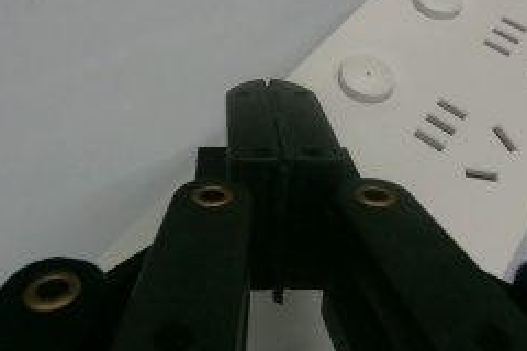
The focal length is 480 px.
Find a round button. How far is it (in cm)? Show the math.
Pixel: (367, 77)
Edge pixels: (339, 78), (391, 78)
Size in pixels = 391 - 339 = 52 px
Real size: about 1.4 cm
Depth = focal length * real size / size in pixels = 480 * 1.4 / 52 = 12.9 cm
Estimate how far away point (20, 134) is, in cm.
15.4
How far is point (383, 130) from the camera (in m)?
0.12
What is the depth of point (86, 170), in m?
0.15
